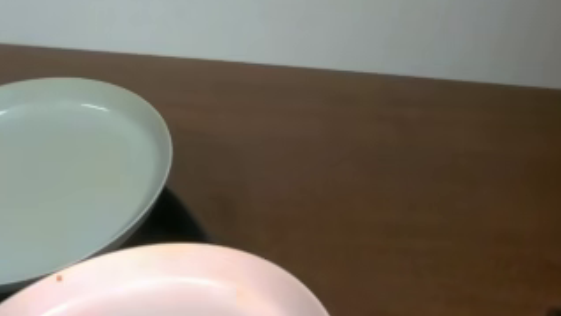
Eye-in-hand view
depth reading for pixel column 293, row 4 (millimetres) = 594
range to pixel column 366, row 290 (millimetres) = 348
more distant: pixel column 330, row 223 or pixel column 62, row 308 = pixel column 330, row 223
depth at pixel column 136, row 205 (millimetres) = 357
